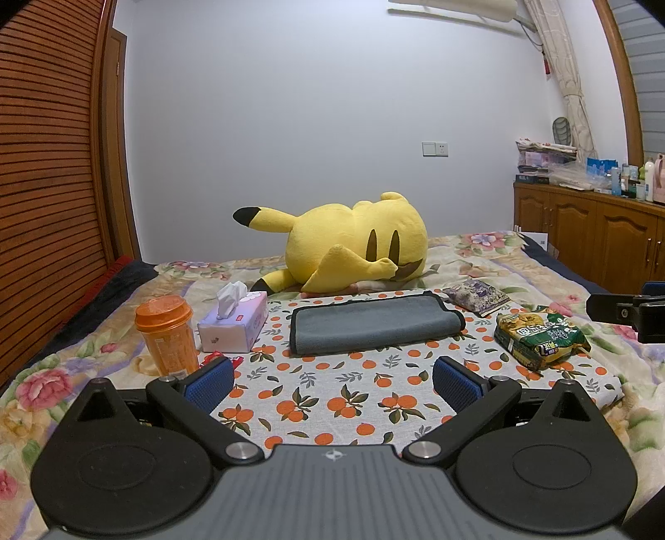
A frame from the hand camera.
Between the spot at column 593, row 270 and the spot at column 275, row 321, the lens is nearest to the spot at column 275, row 321.
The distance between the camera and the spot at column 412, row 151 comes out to 67.0 in.
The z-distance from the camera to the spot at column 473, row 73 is 59.7 in.
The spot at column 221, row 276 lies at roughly 38.0 in from the camera.
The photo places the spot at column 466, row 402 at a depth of 4.2 in.
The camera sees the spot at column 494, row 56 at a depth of 57.4 in.
